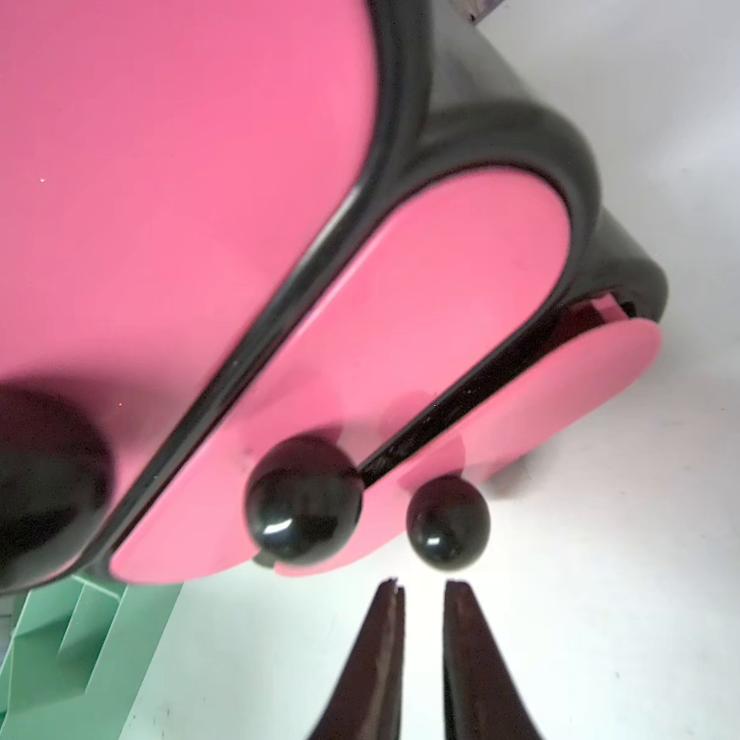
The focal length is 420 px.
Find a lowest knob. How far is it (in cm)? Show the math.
Position in the image: (449, 531)
Endpoints: (409, 539), (487, 508)
Size in pixels = √((487 - 409)² + (539 - 508)²) = 84 px
True size ≈ 2.6 cm
Distance = focal length · true size / size in pixels = 420 · 2.6 / 84 = 13.0 cm
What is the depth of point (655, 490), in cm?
13.7
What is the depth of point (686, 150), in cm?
15.4
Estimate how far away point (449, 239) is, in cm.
6.4
